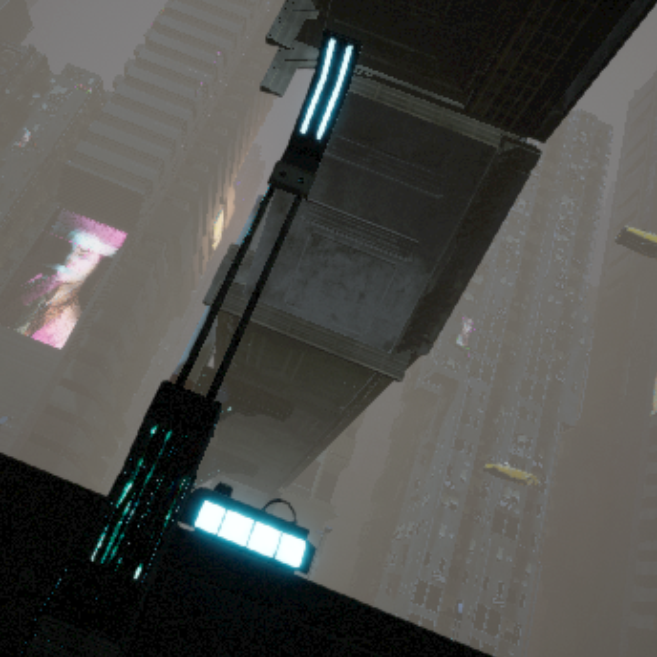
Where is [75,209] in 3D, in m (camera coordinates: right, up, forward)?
(-27.48, 12.94, 63.84)

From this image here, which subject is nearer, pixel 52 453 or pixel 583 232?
pixel 52 453

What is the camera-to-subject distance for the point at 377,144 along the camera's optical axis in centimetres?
1332

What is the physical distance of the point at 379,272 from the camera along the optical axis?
49.2 ft

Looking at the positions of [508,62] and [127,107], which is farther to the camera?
[127,107]

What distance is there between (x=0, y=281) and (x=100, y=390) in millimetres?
16210

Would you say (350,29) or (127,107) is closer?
(350,29)

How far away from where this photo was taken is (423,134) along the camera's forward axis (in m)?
13.1

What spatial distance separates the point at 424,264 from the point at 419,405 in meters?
68.2

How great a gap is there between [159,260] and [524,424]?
43.9 metres

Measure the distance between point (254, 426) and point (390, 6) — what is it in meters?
20.2

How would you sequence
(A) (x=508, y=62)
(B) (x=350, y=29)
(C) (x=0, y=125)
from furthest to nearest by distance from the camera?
1. (C) (x=0, y=125)
2. (B) (x=350, y=29)
3. (A) (x=508, y=62)

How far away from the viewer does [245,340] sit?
18.4 metres

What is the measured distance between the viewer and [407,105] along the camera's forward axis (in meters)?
13.0

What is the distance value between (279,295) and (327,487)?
54854 mm

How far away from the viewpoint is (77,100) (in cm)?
7067

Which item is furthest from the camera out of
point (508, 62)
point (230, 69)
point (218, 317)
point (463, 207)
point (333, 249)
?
point (230, 69)

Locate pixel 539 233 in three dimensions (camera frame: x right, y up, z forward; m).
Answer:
(26.80, 12.24, 80.15)

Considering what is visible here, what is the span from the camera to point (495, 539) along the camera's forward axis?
63.1 meters

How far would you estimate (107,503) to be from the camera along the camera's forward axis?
16.8 feet

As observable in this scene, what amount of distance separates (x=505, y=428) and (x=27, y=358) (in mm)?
50402

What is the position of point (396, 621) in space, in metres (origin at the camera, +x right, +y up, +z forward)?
(0.61, -2.73, 5.89)

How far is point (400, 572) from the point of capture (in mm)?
67312
